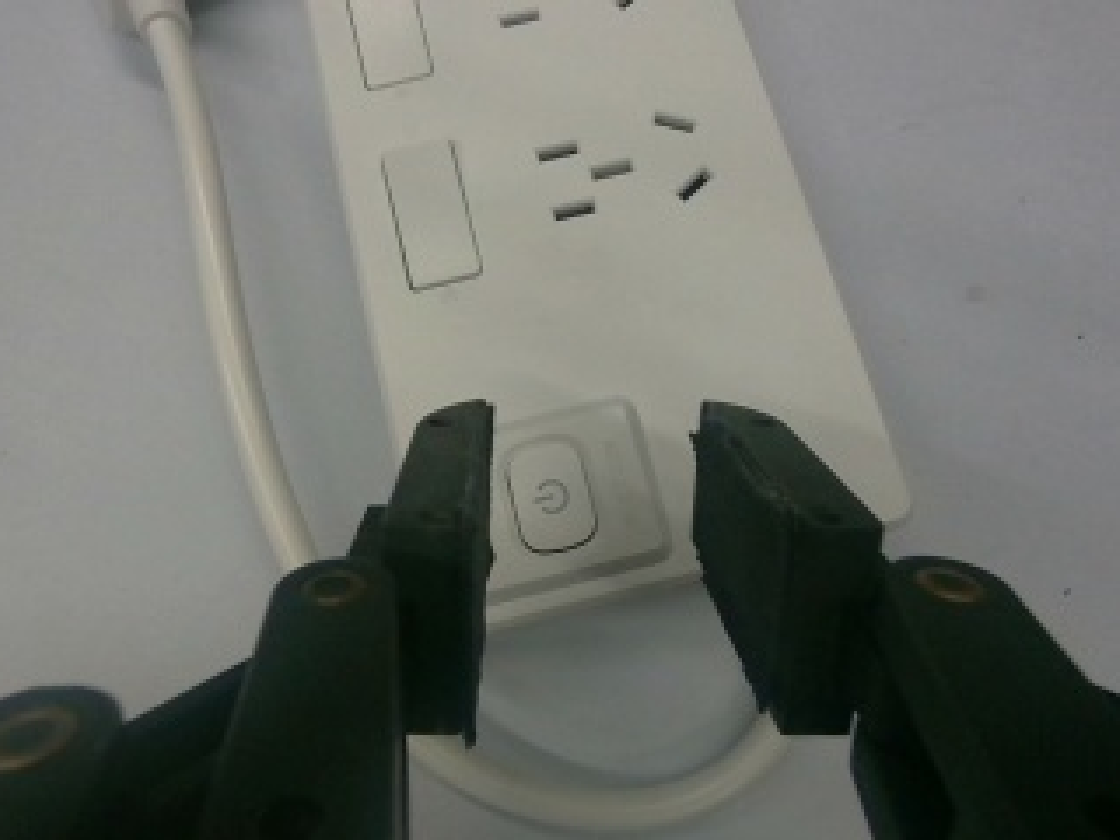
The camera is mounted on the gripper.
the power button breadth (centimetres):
1.3
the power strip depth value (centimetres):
13.7
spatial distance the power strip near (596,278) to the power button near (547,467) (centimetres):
3.6
